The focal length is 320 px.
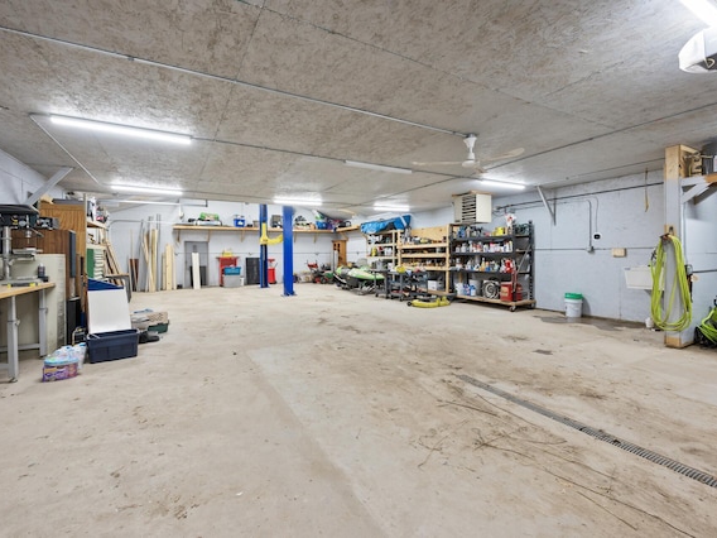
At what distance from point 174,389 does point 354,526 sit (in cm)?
214

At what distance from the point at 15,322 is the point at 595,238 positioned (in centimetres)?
853

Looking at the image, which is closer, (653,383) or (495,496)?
(495,496)

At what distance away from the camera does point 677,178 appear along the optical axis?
14.2 feet

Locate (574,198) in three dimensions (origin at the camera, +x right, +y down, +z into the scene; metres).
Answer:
(4.39, -1.43, 6.71)

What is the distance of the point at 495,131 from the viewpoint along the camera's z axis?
389cm

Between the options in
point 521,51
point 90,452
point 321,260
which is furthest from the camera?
point 321,260

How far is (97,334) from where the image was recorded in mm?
3724

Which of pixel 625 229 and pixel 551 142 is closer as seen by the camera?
pixel 551 142

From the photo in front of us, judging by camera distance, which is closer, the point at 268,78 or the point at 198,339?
the point at 268,78

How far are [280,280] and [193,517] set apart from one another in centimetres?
1270

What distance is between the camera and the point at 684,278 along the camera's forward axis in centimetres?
426

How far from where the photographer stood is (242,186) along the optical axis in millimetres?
6822

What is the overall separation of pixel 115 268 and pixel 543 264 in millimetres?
10256

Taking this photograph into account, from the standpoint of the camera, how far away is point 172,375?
3.15 metres

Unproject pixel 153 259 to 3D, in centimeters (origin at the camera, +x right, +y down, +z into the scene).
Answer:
(-722, -34, 1119)

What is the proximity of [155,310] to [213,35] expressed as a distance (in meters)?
6.55

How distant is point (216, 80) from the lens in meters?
2.71

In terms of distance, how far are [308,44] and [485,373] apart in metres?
3.23

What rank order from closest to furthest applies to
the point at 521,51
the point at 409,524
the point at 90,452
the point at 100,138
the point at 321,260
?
the point at 409,524
the point at 90,452
the point at 521,51
the point at 100,138
the point at 321,260

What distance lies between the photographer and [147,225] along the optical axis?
11.4 meters

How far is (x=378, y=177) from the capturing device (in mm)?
6190

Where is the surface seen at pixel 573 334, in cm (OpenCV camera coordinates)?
(323, 98, 496)
